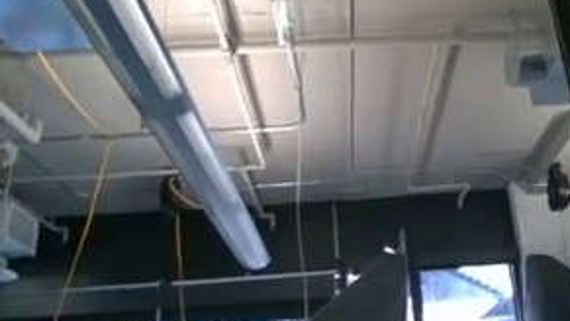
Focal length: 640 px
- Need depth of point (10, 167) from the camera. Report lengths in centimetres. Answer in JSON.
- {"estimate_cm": 398}
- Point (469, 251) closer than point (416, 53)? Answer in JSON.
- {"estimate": false}
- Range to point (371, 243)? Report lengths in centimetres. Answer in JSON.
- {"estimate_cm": 435}
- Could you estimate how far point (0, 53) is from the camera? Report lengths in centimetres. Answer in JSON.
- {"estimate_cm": 322}
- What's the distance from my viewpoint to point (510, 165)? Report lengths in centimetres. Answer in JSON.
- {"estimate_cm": 417}
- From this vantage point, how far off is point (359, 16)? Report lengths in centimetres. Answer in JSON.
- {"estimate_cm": 297}
